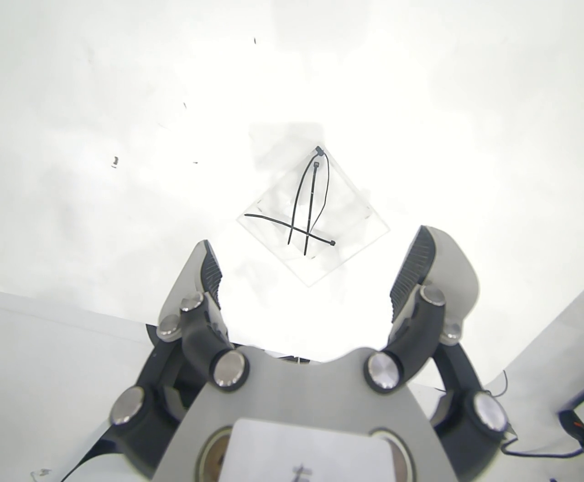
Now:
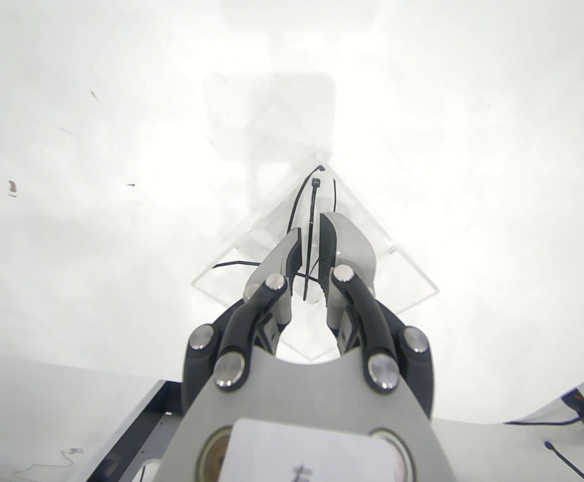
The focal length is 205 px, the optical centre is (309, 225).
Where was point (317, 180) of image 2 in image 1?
[317, 163]
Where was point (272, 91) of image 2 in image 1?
[291, 104]
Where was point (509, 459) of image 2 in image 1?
out of view
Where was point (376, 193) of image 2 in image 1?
[356, 171]
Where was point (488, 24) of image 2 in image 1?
[417, 71]
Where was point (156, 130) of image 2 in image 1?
[218, 125]
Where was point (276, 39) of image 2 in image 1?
[296, 76]
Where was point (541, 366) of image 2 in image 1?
[495, 327]
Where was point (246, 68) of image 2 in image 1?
[277, 90]
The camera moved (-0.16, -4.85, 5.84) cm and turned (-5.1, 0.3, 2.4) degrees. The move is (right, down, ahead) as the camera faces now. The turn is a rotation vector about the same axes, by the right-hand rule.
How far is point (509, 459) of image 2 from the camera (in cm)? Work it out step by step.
Match in image 1: out of view, so can't triangulate
Depth by eye ≈ 205.3 cm
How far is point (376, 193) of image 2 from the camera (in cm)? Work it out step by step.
Match in image 1: (356, 171)
Lens distortion: small
Corrected for the turn = (356, 171) rotated by (5.1, -0.3, -2.4) degrees = (353, 149)
Disparity in y = 149 - 193 = -44 px
Pixels from centre = 149 - 225 = -76 px
Depth = (focal length × move down - pixels from centre × move ahead) / disparity = (205 × (-4.85) - (-76) × 5.84) / (-44) = (-994.25 - (-443.84)) / (-44) = -550.41 / (-44) = 12.5 cm
